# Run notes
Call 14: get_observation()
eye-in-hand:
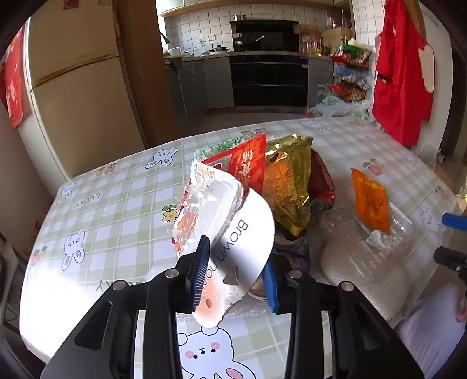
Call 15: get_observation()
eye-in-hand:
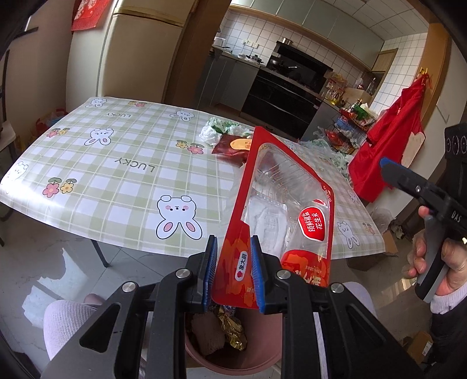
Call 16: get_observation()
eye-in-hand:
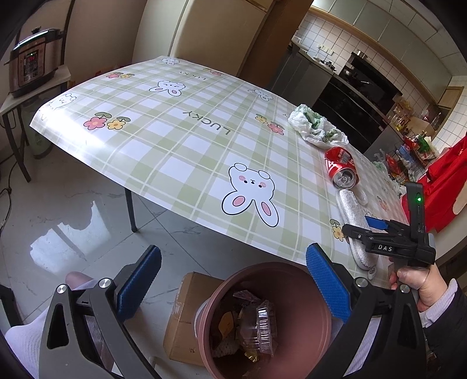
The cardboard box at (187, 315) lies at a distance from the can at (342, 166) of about 52.0 cm.
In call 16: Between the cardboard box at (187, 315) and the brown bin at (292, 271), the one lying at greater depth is the cardboard box.
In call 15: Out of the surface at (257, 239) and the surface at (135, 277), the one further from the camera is the surface at (135, 277).
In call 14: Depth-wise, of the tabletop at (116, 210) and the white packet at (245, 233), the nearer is the white packet.
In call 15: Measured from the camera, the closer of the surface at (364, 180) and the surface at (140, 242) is the surface at (140, 242).
